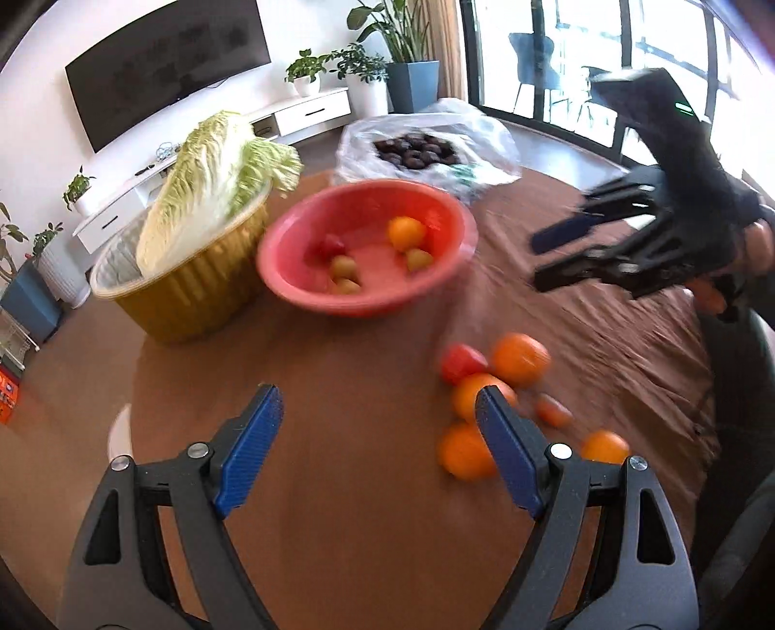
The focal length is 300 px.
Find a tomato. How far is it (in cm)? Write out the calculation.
Location: (460, 362)
Edges: (440, 371), (481, 353)
Apparent size = √((481 - 440)² + (371 - 353)²) = 45 px
Actual size ≈ 3.2 cm
Depth = focal length × actual size / apparent size = 300 × 3.2 / 45 = 21.3 cm
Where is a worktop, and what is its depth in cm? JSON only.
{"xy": [338, 368], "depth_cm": 23.7}
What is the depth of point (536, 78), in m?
1.617
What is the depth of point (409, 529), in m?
0.150
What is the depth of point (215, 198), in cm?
24.4
